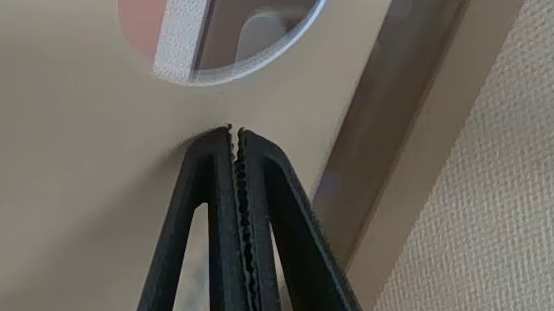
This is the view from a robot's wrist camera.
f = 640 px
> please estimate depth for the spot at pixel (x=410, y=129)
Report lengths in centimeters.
Roughly 15.0 centimeters.
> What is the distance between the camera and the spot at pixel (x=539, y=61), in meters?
0.151 meters or so.
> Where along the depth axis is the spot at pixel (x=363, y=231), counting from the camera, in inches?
Close to 6.4 inches.
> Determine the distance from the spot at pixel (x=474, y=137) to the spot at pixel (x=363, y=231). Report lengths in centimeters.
~3.5 centimeters
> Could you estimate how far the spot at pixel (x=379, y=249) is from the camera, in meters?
I'd say 0.171 meters.
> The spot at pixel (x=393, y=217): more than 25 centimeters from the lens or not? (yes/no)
No.
